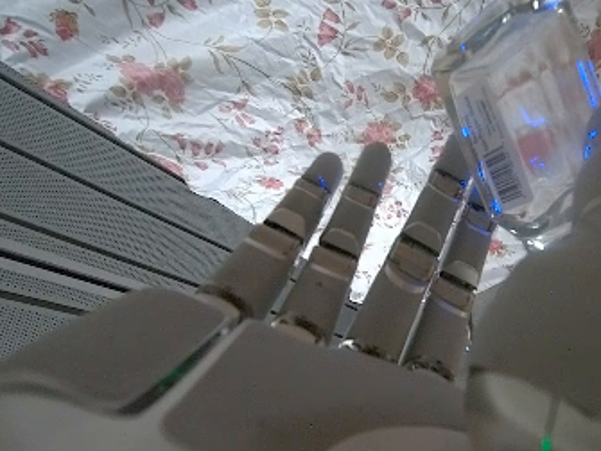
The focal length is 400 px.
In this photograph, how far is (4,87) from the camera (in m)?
1.56

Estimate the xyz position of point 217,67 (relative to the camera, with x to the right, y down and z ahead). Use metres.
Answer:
(-0.118, -0.228, 0.706)

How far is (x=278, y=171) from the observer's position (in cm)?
85.3

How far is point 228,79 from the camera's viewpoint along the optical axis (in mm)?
717

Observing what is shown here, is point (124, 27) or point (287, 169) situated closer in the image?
point (124, 27)

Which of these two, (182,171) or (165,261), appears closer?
(182,171)

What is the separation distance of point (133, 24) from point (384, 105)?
0.38 metres

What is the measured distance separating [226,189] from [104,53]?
0.31 m

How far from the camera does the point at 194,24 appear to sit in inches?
25.58

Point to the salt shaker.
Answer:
(522,114)

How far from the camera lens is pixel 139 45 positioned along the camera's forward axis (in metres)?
0.70

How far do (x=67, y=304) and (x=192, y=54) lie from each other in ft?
3.42

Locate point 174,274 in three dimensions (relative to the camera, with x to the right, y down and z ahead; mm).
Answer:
(-455, 179, 1727)

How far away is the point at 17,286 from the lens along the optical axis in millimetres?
1392

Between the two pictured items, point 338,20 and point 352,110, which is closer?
point 338,20

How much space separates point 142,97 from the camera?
0.78 m

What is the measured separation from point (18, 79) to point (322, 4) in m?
1.35

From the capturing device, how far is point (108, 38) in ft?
2.28
